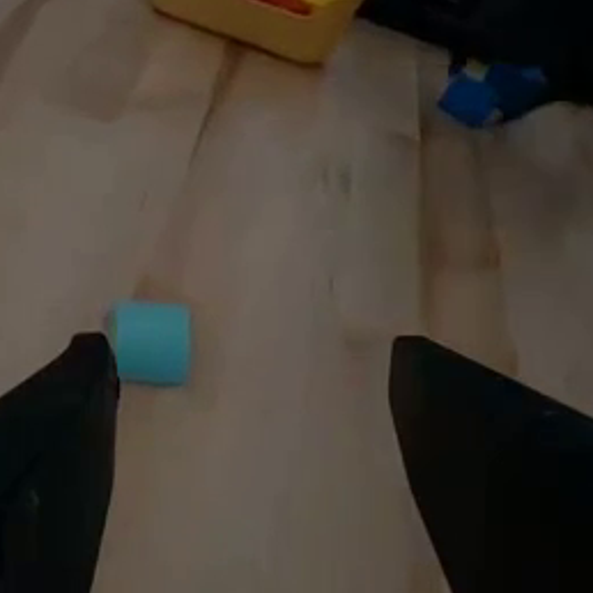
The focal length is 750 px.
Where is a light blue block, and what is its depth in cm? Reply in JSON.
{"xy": [150, 343], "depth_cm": 28.8}
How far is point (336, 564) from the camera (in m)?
0.258
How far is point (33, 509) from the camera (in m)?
0.066
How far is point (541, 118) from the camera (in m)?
0.570
